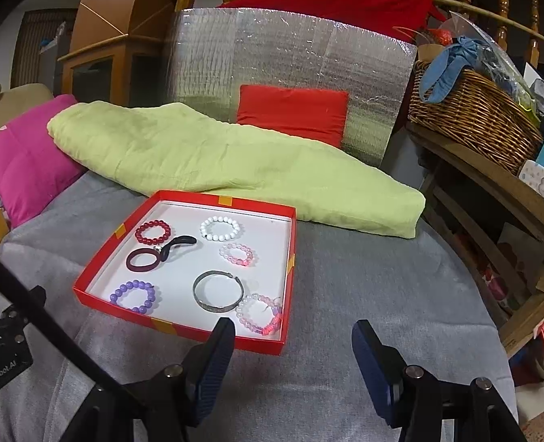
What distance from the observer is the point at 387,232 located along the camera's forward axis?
469 mm

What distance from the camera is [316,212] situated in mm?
452

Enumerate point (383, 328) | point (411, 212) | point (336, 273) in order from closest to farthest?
point (383, 328) < point (336, 273) < point (411, 212)

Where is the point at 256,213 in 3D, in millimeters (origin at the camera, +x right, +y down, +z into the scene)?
(-28, -13, 450)

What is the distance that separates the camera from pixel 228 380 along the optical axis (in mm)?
203

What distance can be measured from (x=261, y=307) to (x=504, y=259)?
2.256 ft

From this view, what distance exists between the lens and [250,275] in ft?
1.065

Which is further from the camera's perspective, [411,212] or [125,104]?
[125,104]

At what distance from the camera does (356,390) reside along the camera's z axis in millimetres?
206

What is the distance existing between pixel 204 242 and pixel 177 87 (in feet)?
2.992

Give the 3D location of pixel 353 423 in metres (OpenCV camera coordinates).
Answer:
(0.077, 0.193, 0.171)

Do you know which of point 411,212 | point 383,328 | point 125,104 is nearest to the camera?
point 383,328

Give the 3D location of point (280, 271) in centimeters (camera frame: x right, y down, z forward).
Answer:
(1.2, 7.0, 34.2)

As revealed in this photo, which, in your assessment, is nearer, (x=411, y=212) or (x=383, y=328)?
(x=383, y=328)

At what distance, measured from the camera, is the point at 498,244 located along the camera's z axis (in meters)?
0.543

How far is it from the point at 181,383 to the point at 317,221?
41.9 cm

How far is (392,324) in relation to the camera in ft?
0.953

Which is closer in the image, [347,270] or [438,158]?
[347,270]

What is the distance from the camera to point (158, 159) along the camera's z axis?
45.3 centimetres

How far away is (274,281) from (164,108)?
67.8 centimetres

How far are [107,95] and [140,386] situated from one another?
110.2 cm

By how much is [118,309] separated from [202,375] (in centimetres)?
21.8

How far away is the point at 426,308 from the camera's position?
1.053 feet
